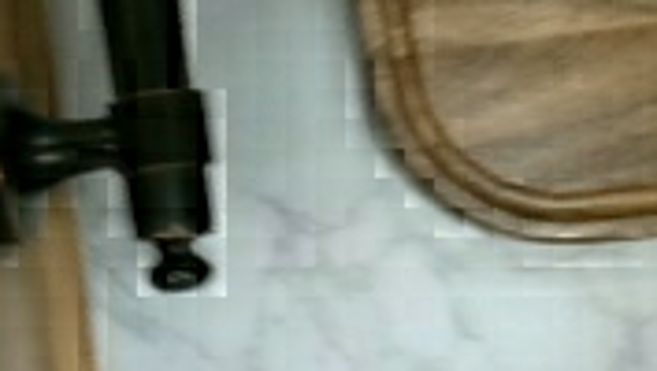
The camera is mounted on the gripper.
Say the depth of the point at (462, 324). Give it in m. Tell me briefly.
Around 0.369 meters.
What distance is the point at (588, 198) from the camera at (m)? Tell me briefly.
Looks like 0.357 meters.
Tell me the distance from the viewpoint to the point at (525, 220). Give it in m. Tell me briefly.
Looks like 0.354 meters.
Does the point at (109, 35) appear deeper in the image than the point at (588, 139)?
no
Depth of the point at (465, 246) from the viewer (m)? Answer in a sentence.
That's 0.370 meters.
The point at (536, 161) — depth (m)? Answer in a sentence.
The camera is 0.356 meters from the point at (536, 161).
